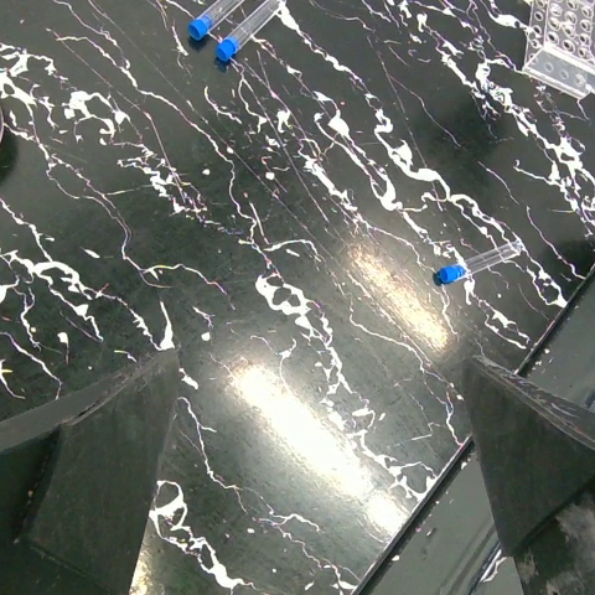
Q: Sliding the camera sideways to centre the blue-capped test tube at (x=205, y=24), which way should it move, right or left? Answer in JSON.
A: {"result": "left"}
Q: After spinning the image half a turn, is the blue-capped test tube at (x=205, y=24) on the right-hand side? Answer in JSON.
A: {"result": "yes"}
